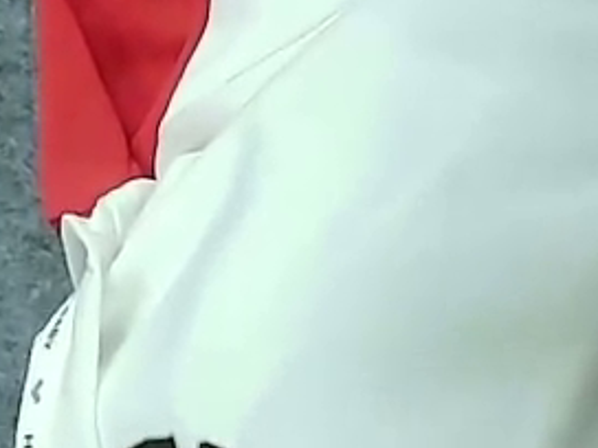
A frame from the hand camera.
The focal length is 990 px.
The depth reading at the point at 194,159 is 0.22 m.
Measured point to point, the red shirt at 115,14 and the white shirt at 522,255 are 0.14 m apart.
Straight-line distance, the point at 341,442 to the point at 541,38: 0.08 m.
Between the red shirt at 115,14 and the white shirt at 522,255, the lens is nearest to the white shirt.
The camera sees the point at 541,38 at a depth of 0.18 m.
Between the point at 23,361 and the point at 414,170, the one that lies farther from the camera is the point at 23,361.
